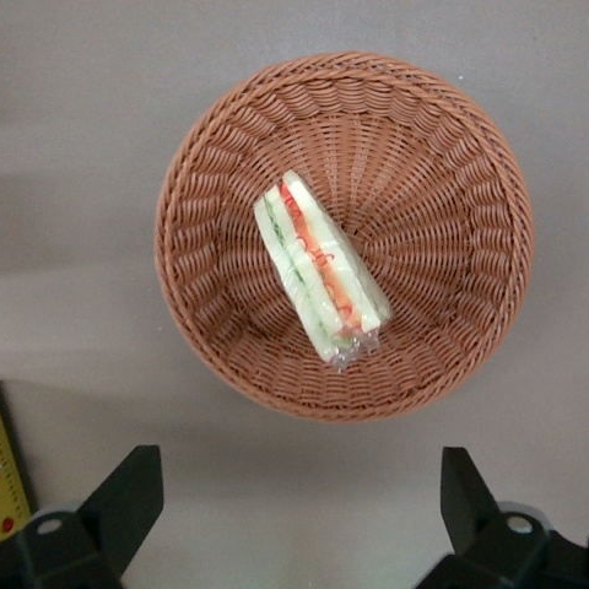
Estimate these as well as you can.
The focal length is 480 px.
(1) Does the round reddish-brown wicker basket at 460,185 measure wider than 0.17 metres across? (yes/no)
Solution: Yes
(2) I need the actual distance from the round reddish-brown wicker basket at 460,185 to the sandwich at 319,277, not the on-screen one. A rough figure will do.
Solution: 15 centimetres or so.
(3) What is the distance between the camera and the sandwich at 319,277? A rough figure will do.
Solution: Looks like 33 centimetres.
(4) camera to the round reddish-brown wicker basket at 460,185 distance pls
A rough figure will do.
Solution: The camera is 39 centimetres from the round reddish-brown wicker basket at 460,185.
